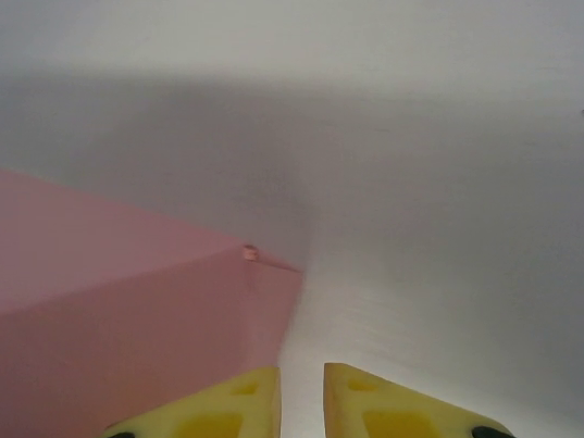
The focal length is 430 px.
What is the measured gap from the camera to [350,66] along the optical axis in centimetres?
17.3

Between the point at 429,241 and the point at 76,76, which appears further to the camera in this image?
the point at 76,76

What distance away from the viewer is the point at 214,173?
191 millimetres

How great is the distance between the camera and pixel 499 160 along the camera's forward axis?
144 mm

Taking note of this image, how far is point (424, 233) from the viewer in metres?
0.149

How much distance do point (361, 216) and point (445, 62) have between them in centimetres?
6.6

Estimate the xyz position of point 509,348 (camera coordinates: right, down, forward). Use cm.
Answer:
(6.9, 4.1, 13.2)

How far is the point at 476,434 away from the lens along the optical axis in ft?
0.203

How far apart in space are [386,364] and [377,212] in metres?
0.054

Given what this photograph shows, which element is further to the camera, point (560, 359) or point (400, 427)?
point (560, 359)

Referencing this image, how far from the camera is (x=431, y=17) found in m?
0.163

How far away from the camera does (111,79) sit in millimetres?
230

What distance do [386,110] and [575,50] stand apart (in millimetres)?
65

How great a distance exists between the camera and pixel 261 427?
0.216ft

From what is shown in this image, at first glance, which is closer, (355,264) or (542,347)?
(542,347)

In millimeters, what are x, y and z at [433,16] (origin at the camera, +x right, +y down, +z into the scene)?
(54, -78, 162)

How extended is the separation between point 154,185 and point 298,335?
10.0 cm

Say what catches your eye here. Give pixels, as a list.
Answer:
- box [85,307]
